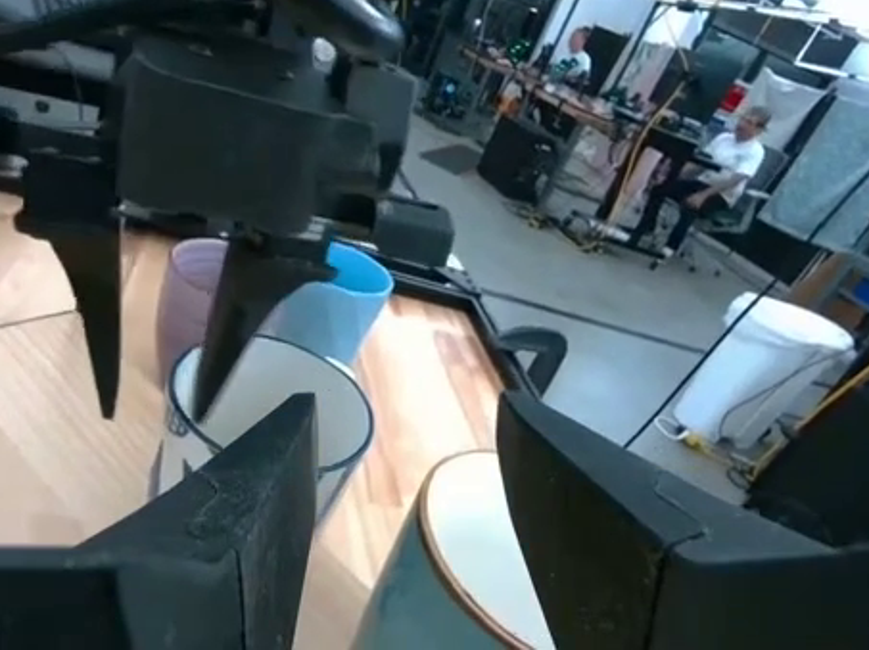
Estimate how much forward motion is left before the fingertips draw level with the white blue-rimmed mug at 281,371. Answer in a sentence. Moving straight along its axis, the tool tip reaches the level of the white blue-rimmed mug at 281,371 after 15.9 centimetres.
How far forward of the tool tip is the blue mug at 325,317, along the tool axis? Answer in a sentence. The axial distance from the jaws to the blue mug at 325,317 is 37.7 centimetres.
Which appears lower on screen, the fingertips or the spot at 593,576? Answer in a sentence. In the image, the spot at 593,576 appears lower than the fingertips.
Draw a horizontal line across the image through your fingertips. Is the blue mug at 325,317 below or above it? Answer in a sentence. In the image, the blue mug at 325,317 is above the fingertips.
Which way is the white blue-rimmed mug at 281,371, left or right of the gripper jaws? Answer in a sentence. With respect to the fingers, the white blue-rimmed mug at 281,371 is located on the left.
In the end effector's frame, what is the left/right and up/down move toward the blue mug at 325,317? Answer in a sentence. The sideways and vertical offset from the gripper's axis to the blue mug at 325,317 is 3.6 centimetres left and 12.9 centimetres down.
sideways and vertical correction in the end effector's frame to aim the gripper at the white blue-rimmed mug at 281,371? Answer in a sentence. To line the gripper up with the white blue-rimmed mug at 281,371 in its own frame, it should move 4.5 centimetres left and 7.0 centimetres down.
